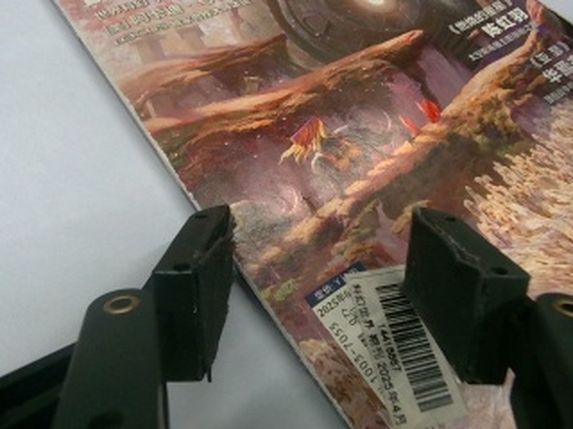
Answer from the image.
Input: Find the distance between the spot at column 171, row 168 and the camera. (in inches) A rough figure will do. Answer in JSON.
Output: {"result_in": 5}
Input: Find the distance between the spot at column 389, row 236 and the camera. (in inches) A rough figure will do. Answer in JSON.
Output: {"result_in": 5}
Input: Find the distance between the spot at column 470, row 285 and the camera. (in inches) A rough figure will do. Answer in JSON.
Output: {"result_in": 3}
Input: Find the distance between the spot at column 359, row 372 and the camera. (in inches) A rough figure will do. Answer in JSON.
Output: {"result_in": 4}
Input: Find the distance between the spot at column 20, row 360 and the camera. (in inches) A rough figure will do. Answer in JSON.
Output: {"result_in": 4}
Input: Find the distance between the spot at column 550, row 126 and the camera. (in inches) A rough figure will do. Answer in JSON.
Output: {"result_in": 6}
